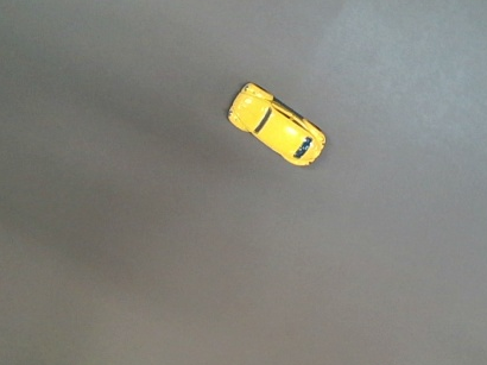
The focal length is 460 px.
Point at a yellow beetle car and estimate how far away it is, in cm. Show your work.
Pixel: (258, 113)
Opposite edges: (235, 98), (319, 154)
Apparent size = √((319 − 235)² + (154 − 98)²) = 101 px
Actual size ≈ 10.4 cm
Distance = focal length × actual size ÷ apparent size = 460 × 10.4 ÷ 101 = 47.4 cm
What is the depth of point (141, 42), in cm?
48.5
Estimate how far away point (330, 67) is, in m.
0.475
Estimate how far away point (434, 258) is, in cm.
52.7
